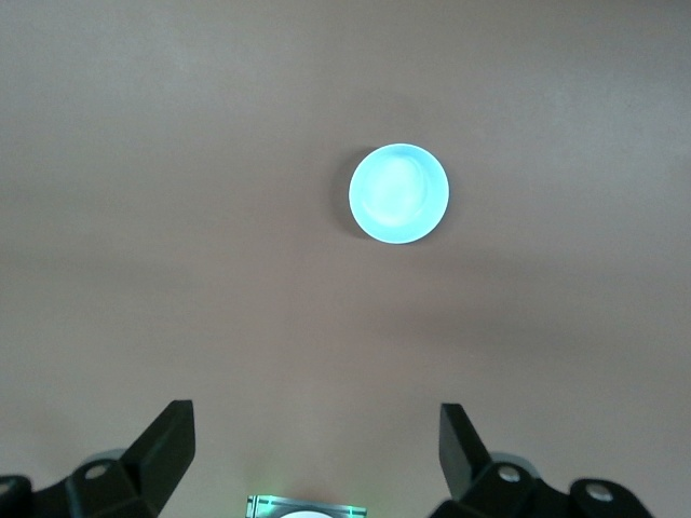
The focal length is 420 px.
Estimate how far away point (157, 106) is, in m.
0.508
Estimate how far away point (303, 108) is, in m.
0.512
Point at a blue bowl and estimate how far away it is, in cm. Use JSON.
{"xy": [400, 183], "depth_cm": 53.7}
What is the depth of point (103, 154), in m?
0.521
